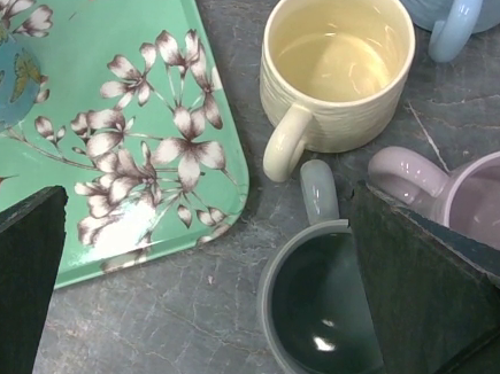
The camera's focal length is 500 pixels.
Which way should the camera pan to push the glossy handle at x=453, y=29 further from the centre of the view, left or right?
Answer:
left
If this image had been mistakenly mirrored left-to-right, on which side of the cream mug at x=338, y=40 would the glossy handle appear, right or left?
Answer:
left
If this picture were projected onto a screen, which side would the cream mug be on for the audience in front: right or left?
Answer:
right
